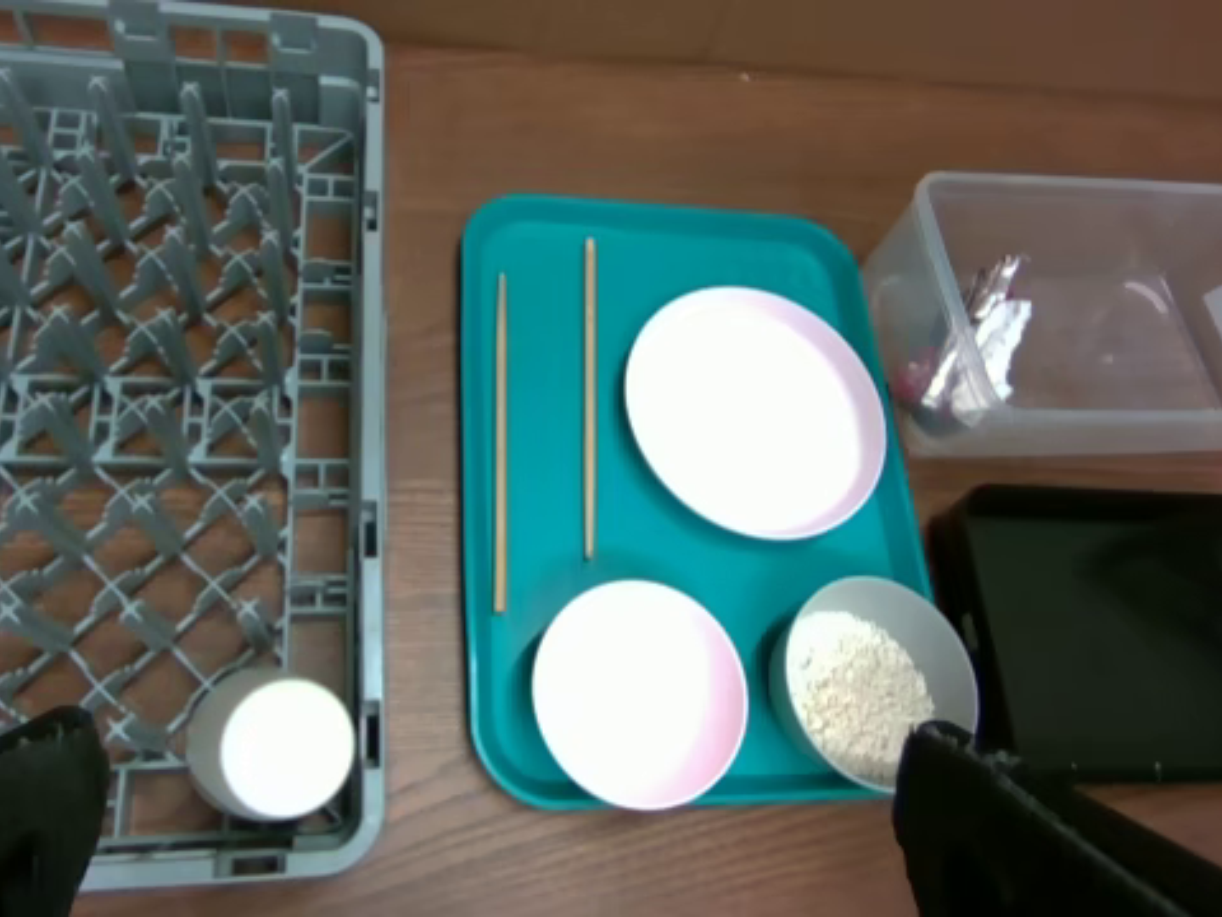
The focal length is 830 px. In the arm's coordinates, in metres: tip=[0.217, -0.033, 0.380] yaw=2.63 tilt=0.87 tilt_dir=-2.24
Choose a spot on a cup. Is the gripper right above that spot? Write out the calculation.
Cup: at (273, 727)
Going straight down, the gripper lands at: (377, 794)
Offset right in the image ≈ -0.046 m
Offset up in the image ≈ 0.026 m
Image right, in the arm's axes = (cos(yaw), sin(yaw)) = (cos(2.63), sin(2.63)) = (-0.872, 0.490)
Image up, in the arm's axes = (-sin(yaw), cos(yaw)) = (-0.490, -0.872)
Move = offset right × image right + offset up × image up = -0.046 × (-0.872, 0.490) + 0.026 × (-0.490, -0.872) = (0.027, -0.045) m
New position = tip + move = (0.217, -0.033) + (0.027, -0.045) = (0.244, -0.078) m
Distance to move = √(0.027² + (-0.045)²) = 0.052 m
Lined up (within 0.02 m)? 0.052 ≥ 0.02, so no
